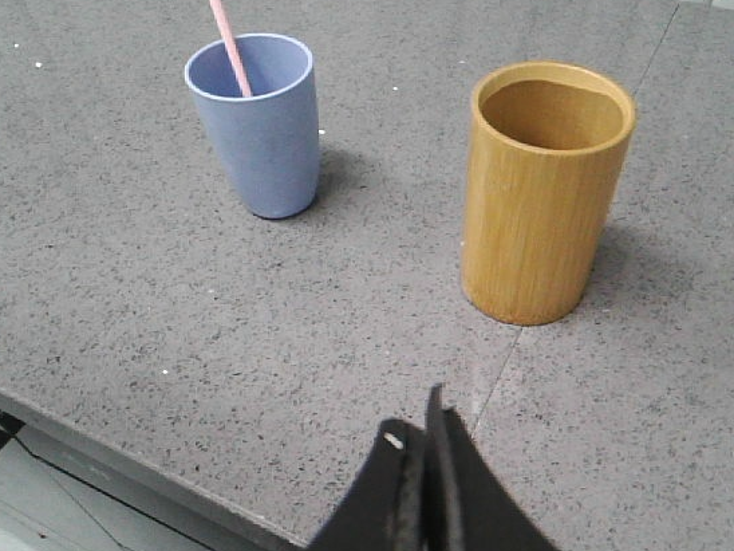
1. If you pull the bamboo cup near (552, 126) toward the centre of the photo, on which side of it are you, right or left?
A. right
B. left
B
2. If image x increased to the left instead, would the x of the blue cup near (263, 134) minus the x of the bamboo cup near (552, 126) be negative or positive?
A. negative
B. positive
B
